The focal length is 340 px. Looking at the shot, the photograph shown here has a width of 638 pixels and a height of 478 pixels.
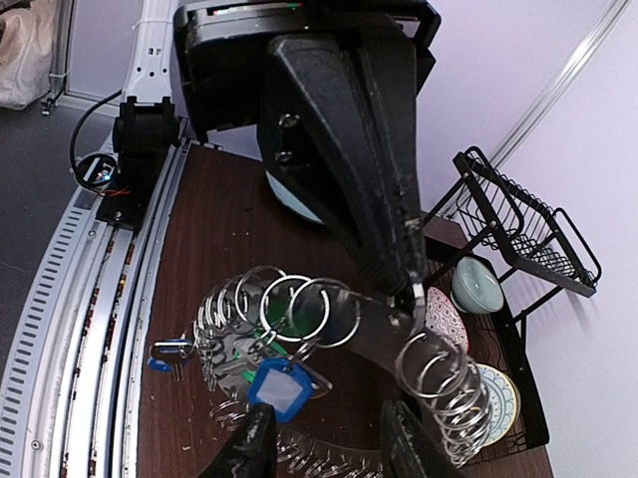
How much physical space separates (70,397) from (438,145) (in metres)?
0.829

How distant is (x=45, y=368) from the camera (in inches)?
9.93

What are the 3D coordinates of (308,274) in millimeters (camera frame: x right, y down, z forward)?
(-23, 59, 516)

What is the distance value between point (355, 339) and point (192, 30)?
4.29 inches

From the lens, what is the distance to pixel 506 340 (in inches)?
22.42

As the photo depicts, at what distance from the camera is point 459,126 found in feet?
2.378

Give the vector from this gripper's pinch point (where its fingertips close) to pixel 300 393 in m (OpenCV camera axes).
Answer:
(-0.010, 0.003, 0.022)

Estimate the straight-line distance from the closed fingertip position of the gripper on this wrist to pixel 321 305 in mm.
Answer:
37

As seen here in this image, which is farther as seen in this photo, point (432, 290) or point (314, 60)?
point (432, 290)

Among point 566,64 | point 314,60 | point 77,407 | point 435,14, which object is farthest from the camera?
point 566,64

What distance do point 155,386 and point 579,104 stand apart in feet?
3.101

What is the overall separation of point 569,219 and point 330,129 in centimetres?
60.4

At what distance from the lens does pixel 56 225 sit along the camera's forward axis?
356 mm

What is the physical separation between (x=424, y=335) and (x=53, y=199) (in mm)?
506

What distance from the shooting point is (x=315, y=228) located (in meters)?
0.594

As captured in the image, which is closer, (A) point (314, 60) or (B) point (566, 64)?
(A) point (314, 60)

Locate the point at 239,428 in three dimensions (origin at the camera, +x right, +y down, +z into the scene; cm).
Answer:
(-2.1, 4.9, 7.5)

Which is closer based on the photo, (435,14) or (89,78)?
(435,14)

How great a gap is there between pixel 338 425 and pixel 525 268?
294 millimetres

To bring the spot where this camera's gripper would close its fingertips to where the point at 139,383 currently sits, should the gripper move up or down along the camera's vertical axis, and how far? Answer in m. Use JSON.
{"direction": "down", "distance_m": 0.104}

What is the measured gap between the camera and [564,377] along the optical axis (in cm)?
51.2

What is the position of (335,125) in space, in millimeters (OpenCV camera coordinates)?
(3, -29, 87)

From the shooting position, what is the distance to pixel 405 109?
9.3cm

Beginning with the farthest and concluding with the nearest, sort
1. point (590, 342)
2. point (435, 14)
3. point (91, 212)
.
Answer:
point (590, 342) > point (91, 212) > point (435, 14)

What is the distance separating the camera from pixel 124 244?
398 millimetres

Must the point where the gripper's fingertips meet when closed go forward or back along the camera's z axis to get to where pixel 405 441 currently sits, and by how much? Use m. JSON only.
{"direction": "back", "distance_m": 0.023}

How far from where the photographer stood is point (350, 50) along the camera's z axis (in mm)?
95
